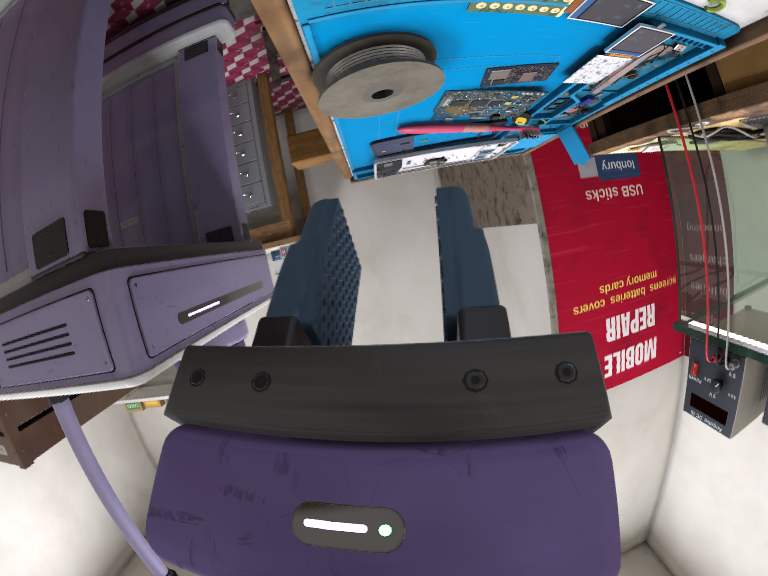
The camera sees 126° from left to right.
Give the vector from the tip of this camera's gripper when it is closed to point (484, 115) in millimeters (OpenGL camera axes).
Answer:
(98, 154, -185)

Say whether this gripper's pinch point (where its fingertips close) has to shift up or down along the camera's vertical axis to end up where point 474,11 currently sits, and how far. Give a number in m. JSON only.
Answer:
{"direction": "up", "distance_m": 0.119}

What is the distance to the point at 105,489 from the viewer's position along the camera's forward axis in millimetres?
363

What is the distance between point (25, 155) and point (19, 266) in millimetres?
151

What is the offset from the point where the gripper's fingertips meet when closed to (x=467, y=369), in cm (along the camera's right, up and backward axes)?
(1.2, -3.6, 6.7)

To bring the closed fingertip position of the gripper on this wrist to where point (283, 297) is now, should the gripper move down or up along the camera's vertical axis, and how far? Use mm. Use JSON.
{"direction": "down", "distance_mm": 23}

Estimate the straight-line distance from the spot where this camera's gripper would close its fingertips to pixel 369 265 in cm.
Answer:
184.3

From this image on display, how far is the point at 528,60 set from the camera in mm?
199

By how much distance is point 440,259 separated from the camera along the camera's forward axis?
100mm

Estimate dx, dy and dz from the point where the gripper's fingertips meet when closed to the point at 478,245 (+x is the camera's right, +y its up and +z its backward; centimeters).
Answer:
(2.2, -1.0, 3.8)

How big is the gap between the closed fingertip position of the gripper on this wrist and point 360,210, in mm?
1845

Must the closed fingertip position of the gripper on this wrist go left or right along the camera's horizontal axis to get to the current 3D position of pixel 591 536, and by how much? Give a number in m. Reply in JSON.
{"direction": "right", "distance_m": 0.029}

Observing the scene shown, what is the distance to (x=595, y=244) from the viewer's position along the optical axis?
2.809 ft

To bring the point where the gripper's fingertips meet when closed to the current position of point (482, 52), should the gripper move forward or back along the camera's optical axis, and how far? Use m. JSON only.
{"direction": "forward", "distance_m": 0.055}

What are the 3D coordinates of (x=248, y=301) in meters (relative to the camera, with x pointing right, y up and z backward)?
(-0.263, -0.026, -0.644)

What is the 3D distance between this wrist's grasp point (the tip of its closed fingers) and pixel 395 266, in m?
1.846

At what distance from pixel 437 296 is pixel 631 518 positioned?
1.579m

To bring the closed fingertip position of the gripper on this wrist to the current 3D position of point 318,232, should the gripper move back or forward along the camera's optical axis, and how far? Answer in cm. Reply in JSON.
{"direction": "back", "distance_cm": 2.3}

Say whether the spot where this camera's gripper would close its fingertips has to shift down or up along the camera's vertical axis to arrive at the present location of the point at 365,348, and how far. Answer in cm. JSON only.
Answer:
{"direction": "down", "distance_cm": 3.3}

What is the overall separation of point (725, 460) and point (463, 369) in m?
1.413
